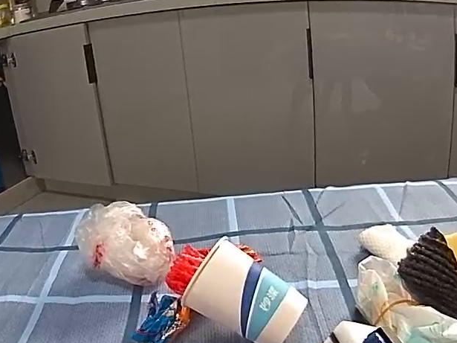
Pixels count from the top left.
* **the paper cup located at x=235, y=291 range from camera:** 13.7 in
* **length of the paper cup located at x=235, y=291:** 3.4 in
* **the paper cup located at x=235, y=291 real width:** 2.1 in
